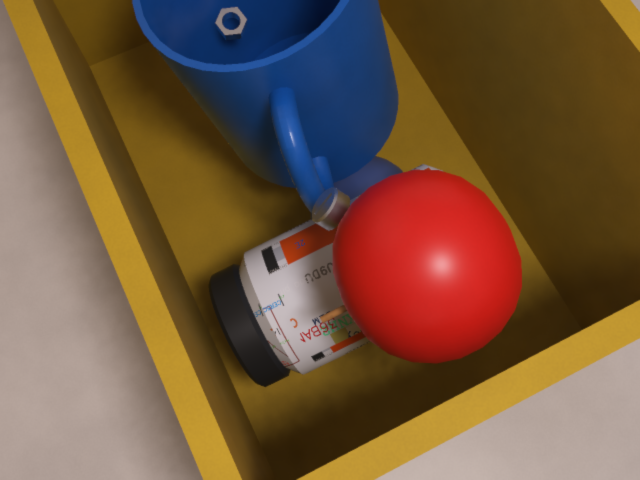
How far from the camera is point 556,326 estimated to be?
1.246ft

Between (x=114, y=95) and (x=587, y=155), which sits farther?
(x=114, y=95)

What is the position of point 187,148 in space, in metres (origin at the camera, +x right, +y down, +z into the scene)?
(-0.079, -0.054, 0.417)

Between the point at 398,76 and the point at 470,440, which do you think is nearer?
the point at 470,440

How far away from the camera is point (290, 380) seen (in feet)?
1.216

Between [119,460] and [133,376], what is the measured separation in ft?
0.141

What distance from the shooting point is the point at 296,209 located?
15.88 inches

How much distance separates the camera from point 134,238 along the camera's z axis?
0.220 metres

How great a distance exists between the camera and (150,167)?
413 mm

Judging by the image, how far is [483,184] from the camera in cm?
40.8

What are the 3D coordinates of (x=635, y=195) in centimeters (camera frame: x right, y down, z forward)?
(12.6, -1.8, 28.1)

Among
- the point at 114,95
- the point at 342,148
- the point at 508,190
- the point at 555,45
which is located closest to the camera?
the point at 555,45

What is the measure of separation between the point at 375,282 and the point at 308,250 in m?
0.084

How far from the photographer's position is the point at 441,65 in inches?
15.69

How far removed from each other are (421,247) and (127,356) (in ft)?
0.732

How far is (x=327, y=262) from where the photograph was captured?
0.292m

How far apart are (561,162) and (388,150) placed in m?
0.118
